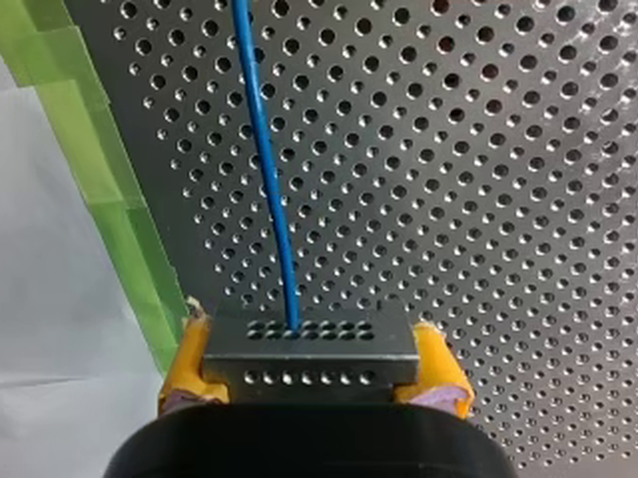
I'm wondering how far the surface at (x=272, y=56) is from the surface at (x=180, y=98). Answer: Around 2.4 in.
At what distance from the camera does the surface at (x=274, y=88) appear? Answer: Around 13.7 in.
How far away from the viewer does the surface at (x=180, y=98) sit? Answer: Around 13.9 in.
